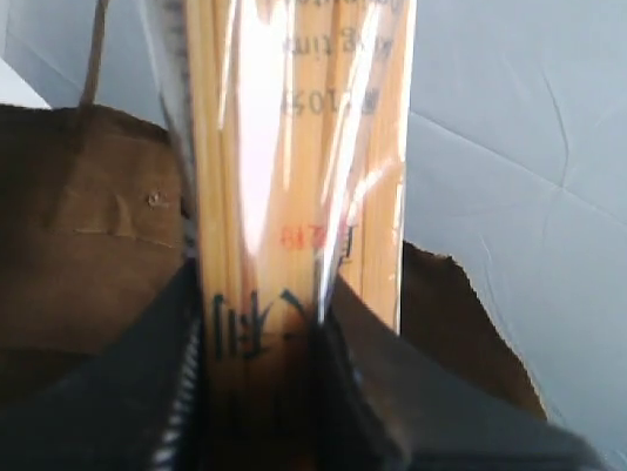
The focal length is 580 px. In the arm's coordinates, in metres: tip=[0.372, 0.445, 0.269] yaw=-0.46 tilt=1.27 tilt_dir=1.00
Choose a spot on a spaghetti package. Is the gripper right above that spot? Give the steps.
Spaghetti package: at (292, 109)
Spot straight below the gripper: (257, 330)
Gap right in the picture ≈ -0.012 m (as if seen from straight overhead; perspective puts the point's pixel right of the landing spot)
Gap up in the picture ≈ 0.009 m
Picture right, in the arm's axes = (cos(yaw), sin(yaw)) = (cos(-0.46), sin(-0.46)) = (0.896, -0.444)
Picture up, in the arm's axes = (-sin(yaw), cos(yaw)) = (0.444, 0.896)
Move = gap right * picture right + gap up * picture up = -0.012 * (0.896, -0.444) + 0.009 * (0.444, 0.896) = (-0.007, 0.013) m
Goal = tip + move = (0.372, 0.445) + (-0.007, 0.013) = (0.365, 0.458) m
Length of the move = sqrt((-0.007)^2 + 0.013^2) = 0.015 m
Lined up (within 0.02 m)? 0.015 < 0.02, so yes
